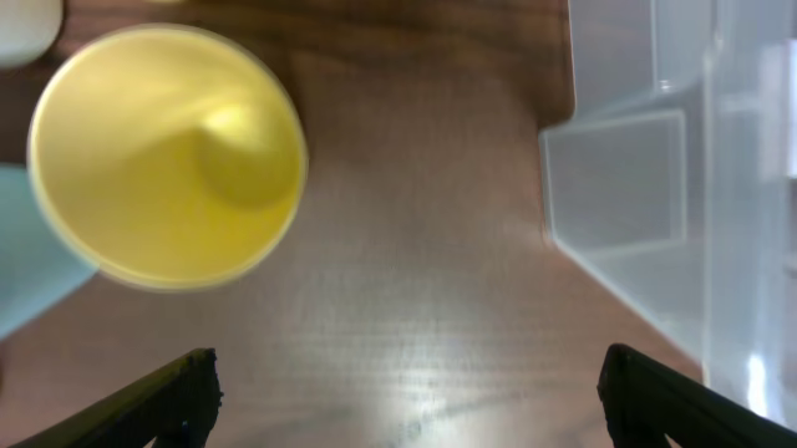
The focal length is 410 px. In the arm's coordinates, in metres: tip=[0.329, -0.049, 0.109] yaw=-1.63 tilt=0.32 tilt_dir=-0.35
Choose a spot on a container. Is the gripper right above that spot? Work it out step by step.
Container: at (670, 203)
Spot straight below the gripper: (378, 255)
Gap right in the image ≈ 0.161 m
Gap up in the image ≈ 0.028 m
Image right, in the arm's axes = (cos(yaw), sin(yaw)) = (cos(-1.63), sin(-1.63)) = (-0.059, -0.998)
Image up, in the arm's axes = (-sin(yaw), cos(yaw)) = (0.998, -0.059)
Move = gap right × image right + gap up × image up = 0.161 × (-0.059, -0.998) + 0.028 × (0.998, -0.059) = (0.018, -0.162) m
Target = tip + move = (0.329, -0.049) + (0.018, -0.162) = (0.347, -0.211) m
Length of the move = √(0.018² + (-0.162)²) = 0.163 m
Lined up (within 0.02 m)? 0.163 ≥ 0.02, so no
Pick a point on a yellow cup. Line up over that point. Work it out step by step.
Yellow cup: at (167, 153)
Spot straight below the gripper: (378, 255)
Gap right in the image ≈ -0.088 m
Gap up in the image ≈ 0.051 m
Image right, in the arm's axes = (cos(yaw), sin(yaw)) = (cos(-1.63), sin(-1.63)) = (-0.059, -0.998)
Image up, in the arm's axes = (-sin(yaw), cos(yaw)) = (0.998, -0.059)
Move = gap right × image right + gap up × image up = -0.088 × (-0.059, -0.998) + 0.051 × (0.998, -0.059) = (0.056, 0.085) m
Target = tip + move = (0.329, -0.049) + (0.056, 0.085) = (0.385, 0.036) m
Length of the move = √(0.056² + 0.085²) = 0.102 m
Already lined up (within 0.02 m)? 0.102 ≥ 0.02, so no
